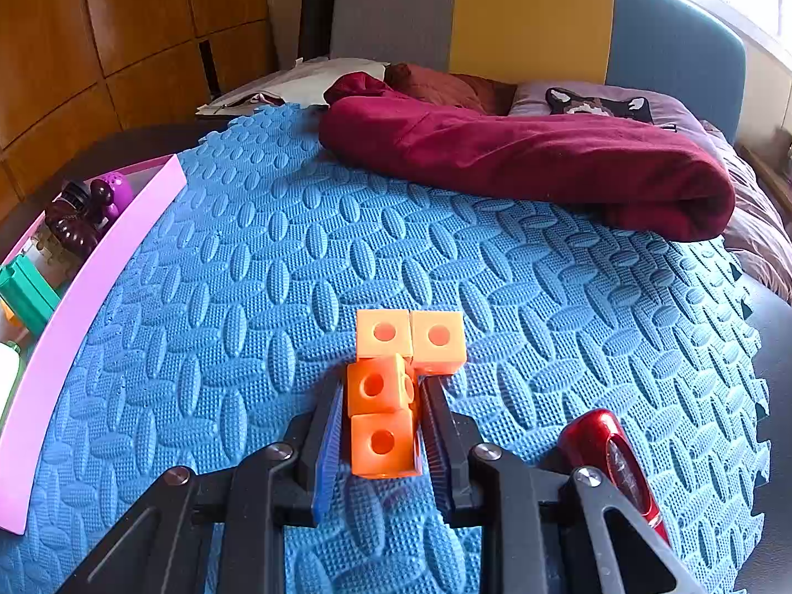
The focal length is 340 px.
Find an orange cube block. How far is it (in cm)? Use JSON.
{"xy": [437, 331], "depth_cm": 12.4}
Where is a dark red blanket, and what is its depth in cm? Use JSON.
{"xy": [642, 176], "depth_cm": 15.2}
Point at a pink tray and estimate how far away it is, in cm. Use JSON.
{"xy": [92, 284], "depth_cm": 15.3}
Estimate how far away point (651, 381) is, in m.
0.123
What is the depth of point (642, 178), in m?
0.153
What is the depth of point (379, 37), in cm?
72.1
